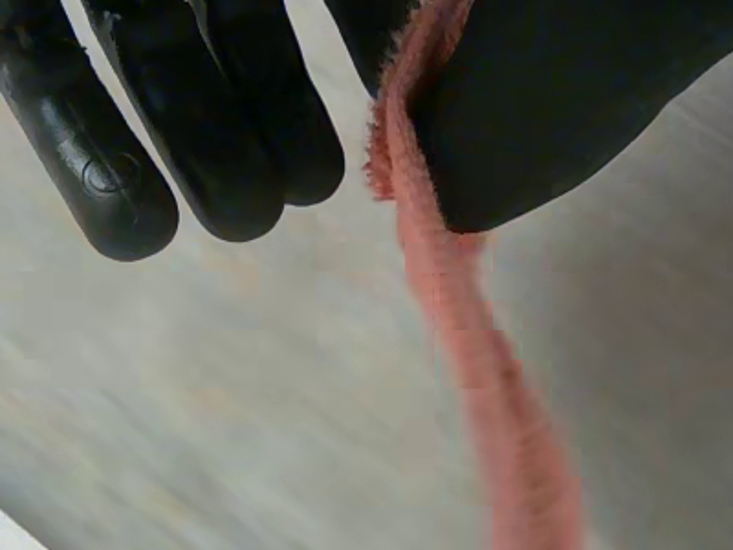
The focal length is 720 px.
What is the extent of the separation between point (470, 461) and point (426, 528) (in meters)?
0.060

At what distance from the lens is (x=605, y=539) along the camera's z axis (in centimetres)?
54.0

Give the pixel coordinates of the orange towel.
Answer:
(501,428)

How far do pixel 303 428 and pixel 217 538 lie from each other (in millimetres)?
109

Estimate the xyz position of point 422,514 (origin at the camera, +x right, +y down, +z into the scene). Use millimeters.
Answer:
(41, 179, 548)

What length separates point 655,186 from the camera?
555 millimetres

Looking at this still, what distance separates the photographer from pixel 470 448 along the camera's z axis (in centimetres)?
54.9

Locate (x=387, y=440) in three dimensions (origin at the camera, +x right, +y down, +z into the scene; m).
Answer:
(0.015, 0.126, 0.553)

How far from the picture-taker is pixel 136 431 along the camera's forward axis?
0.566 m

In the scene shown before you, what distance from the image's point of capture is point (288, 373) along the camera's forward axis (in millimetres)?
561

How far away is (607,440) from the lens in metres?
0.545

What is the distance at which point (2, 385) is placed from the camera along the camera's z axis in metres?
0.575

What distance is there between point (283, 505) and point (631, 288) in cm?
31.0

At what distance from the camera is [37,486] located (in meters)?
0.568

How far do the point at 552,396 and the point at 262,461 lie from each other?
0.737 ft
